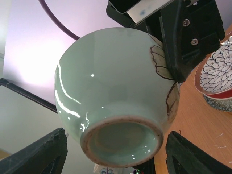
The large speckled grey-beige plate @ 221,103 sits 0.393 m from the gripper's fingertips.
